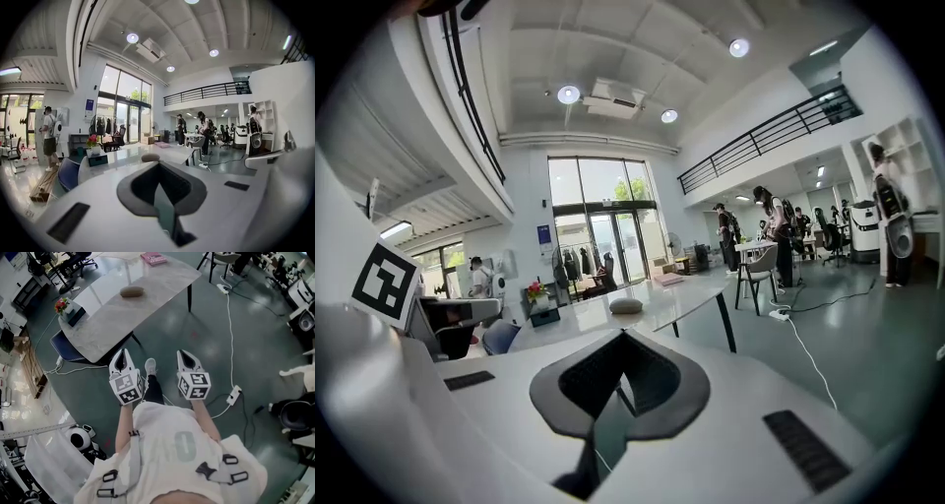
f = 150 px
If I'm looking through this camera, how far away is the spot at (543,149), in meters? 3.43
Work out how far the spot at (556,224) is from the spot at (581,243). Report lengths in meters. 0.85
Need the closer of the spot at (581,243) and the spot at (539,320) to the camera. spot at (539,320)
Estimate the distance between the camera and the spot at (682,322). Report lengths in meters. 1.81
Given the spot at (585,222) and the spot at (668,229), return the one farther from the camera. spot at (668,229)
need distance the spot at (543,149) to the spot at (682,322)
Report lengths in meters. 5.32
From the camera, how far is the spot at (556,224), in meters? 3.70
